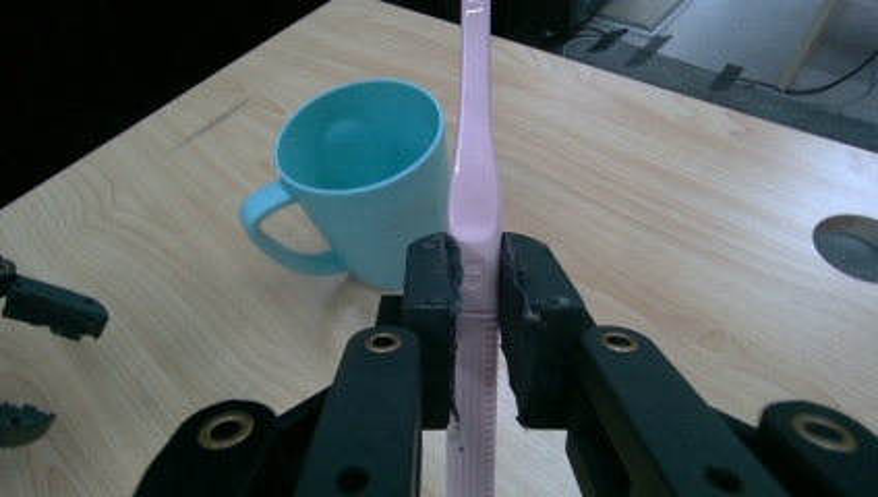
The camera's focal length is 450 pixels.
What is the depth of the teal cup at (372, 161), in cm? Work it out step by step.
Actual size ≈ 12.1 cm
Endpoints: (315, 273), (411, 85)
Size in the image = √((411 − 315)² + (273 − 85)²) = 211 px
Depth = focal length × actual size ÷ size in the image = 450 × 12.1 ÷ 211 = 25.8 cm
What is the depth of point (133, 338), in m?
0.293
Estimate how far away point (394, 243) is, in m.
0.243
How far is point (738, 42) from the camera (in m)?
1.431
